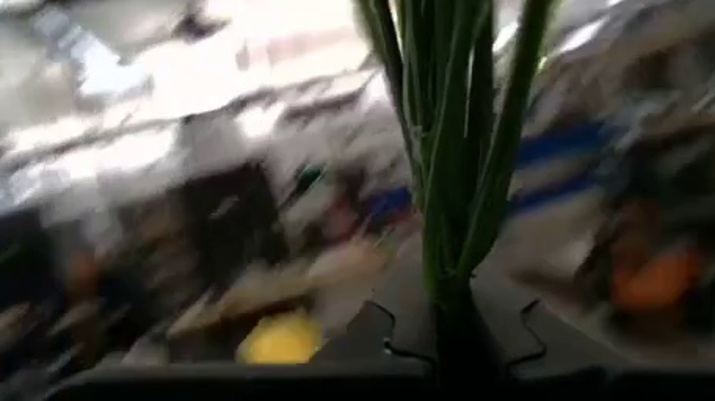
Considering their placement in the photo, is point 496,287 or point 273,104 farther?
point 273,104

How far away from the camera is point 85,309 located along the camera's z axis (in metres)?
2.582

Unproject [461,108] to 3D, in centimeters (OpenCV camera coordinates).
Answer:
(1.8, -1.6, 8.5)

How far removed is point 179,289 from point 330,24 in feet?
7.013

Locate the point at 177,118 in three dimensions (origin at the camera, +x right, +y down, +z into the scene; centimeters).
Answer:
(-123.6, -57.4, 360.0)

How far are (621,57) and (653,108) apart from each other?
0.631 meters

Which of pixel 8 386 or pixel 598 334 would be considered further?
pixel 598 334

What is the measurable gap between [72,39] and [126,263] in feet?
5.266

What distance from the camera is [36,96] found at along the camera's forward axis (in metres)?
3.436

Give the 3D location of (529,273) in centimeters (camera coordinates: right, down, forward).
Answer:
(148.2, 62.8, 429.5)

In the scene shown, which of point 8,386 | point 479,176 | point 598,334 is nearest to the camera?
point 479,176

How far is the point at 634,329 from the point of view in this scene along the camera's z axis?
8.742 feet

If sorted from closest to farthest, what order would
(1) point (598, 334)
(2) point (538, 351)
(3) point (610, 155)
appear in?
(2) point (538, 351)
(1) point (598, 334)
(3) point (610, 155)

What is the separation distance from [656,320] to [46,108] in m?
3.908

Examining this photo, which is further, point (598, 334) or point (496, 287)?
point (598, 334)

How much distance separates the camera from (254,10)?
365.3cm

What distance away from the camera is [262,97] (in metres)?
3.708

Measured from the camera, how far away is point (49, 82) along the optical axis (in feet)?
11.283

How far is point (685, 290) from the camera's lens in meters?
2.476

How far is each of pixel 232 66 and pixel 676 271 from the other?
3077 mm

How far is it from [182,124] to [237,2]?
0.954 metres

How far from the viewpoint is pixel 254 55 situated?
3672 millimetres

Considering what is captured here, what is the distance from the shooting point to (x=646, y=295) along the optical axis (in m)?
2.536
